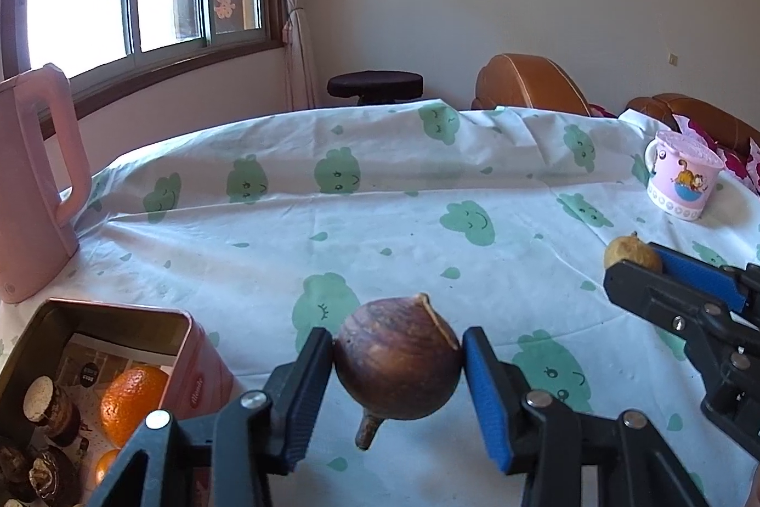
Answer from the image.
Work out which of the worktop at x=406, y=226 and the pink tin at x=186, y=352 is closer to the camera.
The pink tin is nearer the lens.
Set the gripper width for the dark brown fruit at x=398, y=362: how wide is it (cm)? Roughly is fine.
About 4 cm, judging by the image.
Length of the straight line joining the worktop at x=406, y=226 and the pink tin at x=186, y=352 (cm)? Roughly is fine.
Just about 19 cm.
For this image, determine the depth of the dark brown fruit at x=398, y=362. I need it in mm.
Roughly 103 mm.
